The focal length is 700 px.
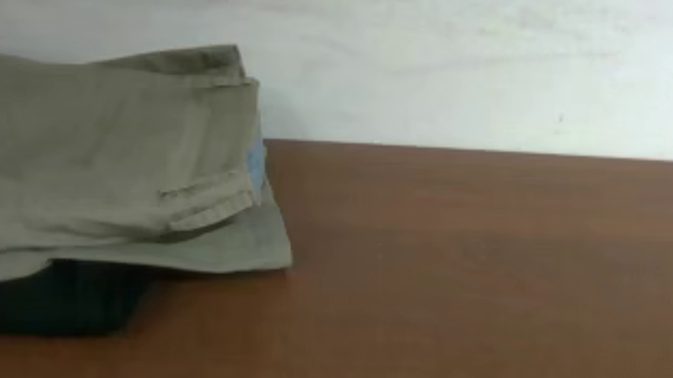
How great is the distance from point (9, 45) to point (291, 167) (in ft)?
0.859

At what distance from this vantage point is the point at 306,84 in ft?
2.020

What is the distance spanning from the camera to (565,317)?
15.76 inches

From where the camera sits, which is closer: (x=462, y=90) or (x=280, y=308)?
(x=280, y=308)

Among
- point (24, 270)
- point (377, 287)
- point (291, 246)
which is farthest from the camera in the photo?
point (291, 246)

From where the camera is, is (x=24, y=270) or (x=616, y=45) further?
(x=616, y=45)

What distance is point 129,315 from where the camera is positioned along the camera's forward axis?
390mm

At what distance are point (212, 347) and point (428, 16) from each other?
1.095 feet

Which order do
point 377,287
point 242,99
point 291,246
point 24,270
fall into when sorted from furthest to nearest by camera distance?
point 242,99, point 291,246, point 377,287, point 24,270

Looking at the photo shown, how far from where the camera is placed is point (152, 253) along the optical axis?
407 mm

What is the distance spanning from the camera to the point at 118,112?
1.741 ft

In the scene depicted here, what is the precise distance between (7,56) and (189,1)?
15.5 centimetres

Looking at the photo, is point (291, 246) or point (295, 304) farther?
point (291, 246)

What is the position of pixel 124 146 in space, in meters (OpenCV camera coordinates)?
(-0.138, -0.027, 0.481)

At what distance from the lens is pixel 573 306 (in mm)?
411

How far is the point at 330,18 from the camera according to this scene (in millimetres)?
588

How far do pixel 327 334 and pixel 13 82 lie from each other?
0.339 m

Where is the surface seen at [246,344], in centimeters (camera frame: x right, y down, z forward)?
(-4.8, 8.5, 38.1)

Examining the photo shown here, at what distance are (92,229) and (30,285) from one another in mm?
42

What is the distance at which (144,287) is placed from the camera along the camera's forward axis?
40.8 centimetres

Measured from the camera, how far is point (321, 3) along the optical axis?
0.583 metres

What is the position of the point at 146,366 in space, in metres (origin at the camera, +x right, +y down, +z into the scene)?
(-0.097, 0.092, 0.365)

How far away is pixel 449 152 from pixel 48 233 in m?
0.348
